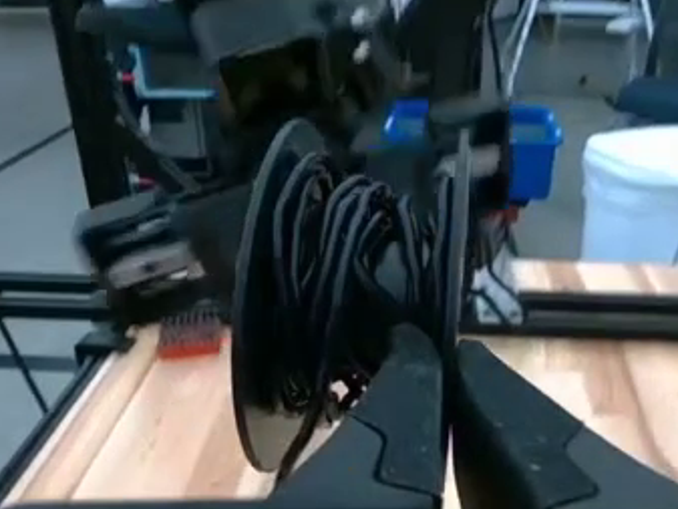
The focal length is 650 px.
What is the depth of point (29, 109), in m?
4.055
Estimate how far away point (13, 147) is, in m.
3.456
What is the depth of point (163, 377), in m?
0.650
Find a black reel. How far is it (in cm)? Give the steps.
Location: (351, 258)
Opposite edges: (234, 294), (458, 311)
Span in the image = sqrt((458 - 234)^2 + (311 - 294)^2) = 225 px
True span ≈ 4.2 cm
Depth = focal length * true span / span in the image = 650 * 4.2 / 225 = 12.1 cm
